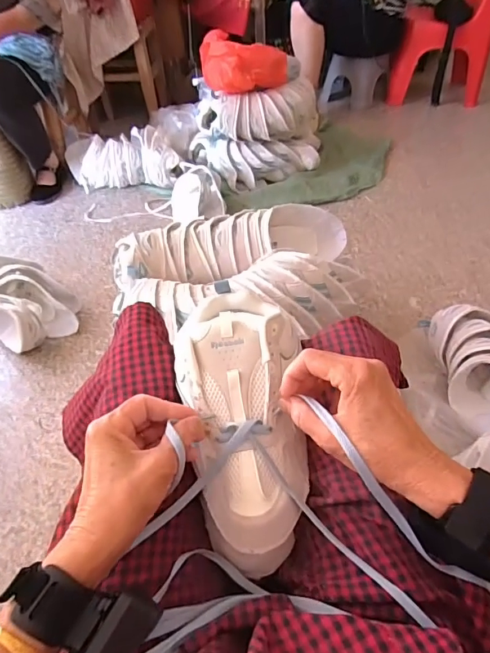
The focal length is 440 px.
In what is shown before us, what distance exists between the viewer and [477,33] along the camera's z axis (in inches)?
68.44

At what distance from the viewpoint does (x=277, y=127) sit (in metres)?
1.359

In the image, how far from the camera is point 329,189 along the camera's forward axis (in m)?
1.471

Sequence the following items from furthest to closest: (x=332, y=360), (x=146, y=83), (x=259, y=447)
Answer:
(x=146, y=83), (x=259, y=447), (x=332, y=360)

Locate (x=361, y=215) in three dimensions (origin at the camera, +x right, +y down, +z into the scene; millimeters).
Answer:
(367, -347, 1381)

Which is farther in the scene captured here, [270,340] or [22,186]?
[22,186]

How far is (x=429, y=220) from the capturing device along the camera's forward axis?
1.349 metres

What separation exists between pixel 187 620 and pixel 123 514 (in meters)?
0.112

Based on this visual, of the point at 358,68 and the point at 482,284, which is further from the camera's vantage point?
the point at 358,68

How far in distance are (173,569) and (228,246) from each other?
0.633m

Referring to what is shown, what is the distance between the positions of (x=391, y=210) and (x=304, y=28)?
30.79 inches

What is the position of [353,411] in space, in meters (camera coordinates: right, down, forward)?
(0.082, 0.064, 0.331)

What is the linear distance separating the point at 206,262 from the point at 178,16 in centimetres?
153.2

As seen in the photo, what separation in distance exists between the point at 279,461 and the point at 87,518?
16.3 centimetres

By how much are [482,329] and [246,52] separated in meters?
0.998

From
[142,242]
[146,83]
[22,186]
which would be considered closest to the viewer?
[142,242]

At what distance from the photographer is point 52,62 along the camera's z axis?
1399 millimetres

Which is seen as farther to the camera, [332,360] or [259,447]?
[259,447]

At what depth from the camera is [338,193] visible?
4.814ft

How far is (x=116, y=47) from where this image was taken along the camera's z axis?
1592mm

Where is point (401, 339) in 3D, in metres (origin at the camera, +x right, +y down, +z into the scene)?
(0.361, 0.031, 1.017)

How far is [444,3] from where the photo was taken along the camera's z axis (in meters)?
1.839

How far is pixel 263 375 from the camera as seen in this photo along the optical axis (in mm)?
398
